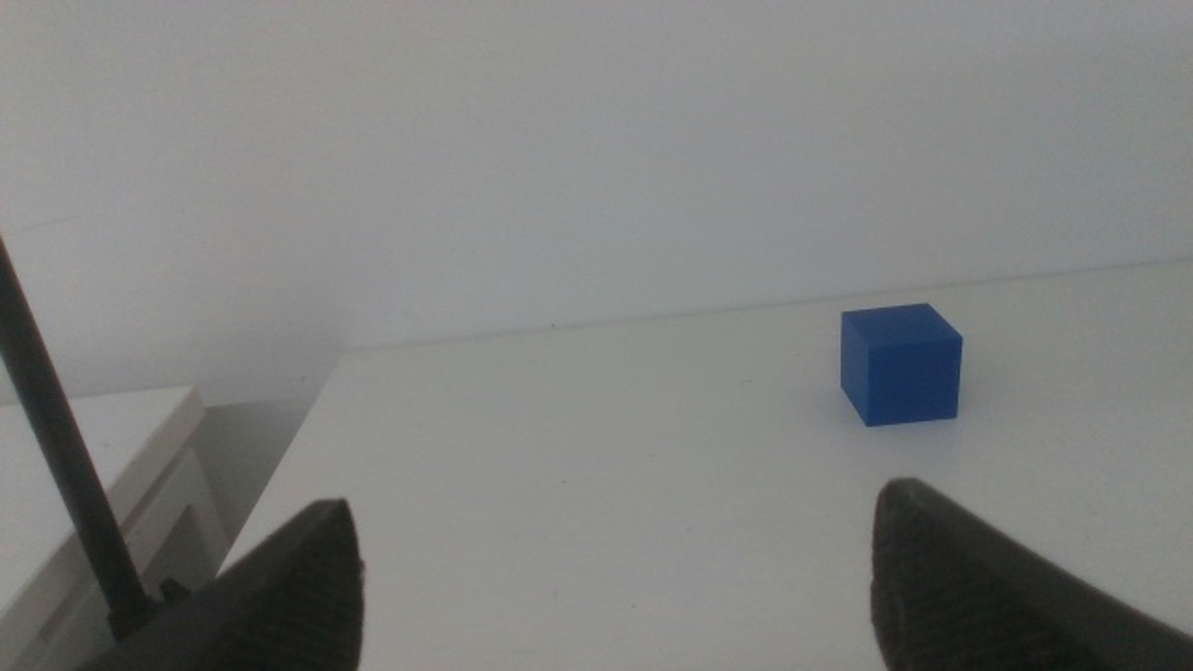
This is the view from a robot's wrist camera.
Before I do anything, I need to know how wide the blue cube is. Report lengths in millimeters.
65 millimeters

Between the white cabinet at [112, 465] and the blue cube at [901, 364], how far is it? Report lengths in millimeters.
472 millimeters

depth from camera for the white cabinet
Report lengths in millimeters.
523 millimeters

